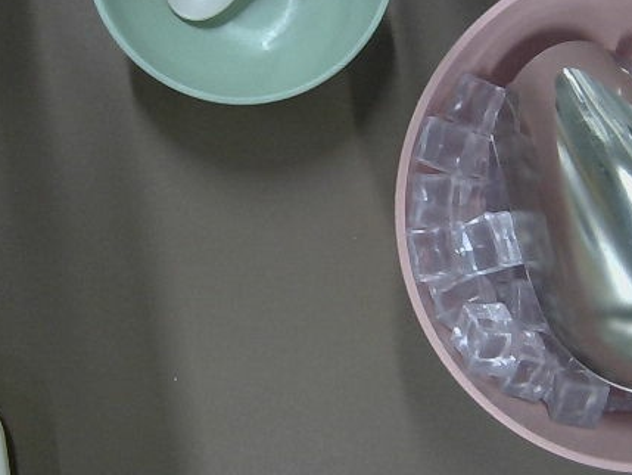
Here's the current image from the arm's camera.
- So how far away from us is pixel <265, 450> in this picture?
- About 34.9cm.
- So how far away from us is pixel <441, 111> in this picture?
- About 29.4cm.
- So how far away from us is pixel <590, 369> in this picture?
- About 28.1cm.
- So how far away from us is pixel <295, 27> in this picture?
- About 33.9cm.
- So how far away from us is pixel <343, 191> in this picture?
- About 35.0cm.
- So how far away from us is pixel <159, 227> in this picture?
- About 34.5cm.
